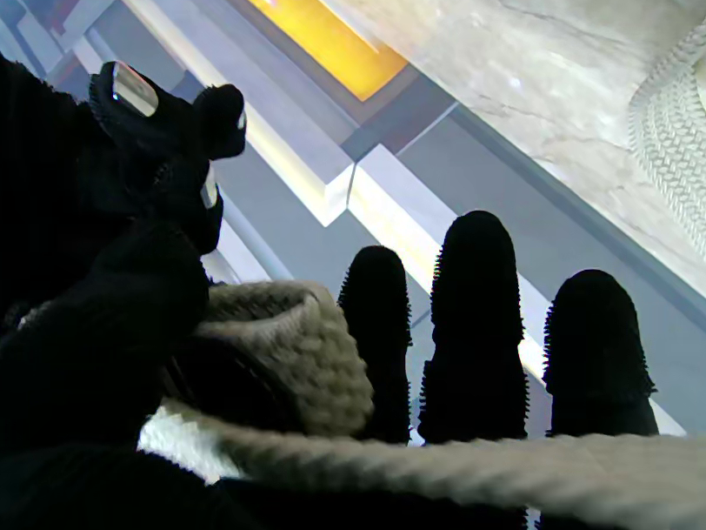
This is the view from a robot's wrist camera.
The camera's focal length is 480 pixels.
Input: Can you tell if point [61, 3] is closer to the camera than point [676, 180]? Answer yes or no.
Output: no
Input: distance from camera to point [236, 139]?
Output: 0.164 m
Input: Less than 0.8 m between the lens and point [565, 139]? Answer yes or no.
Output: yes
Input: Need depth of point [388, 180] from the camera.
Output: 0.476 m
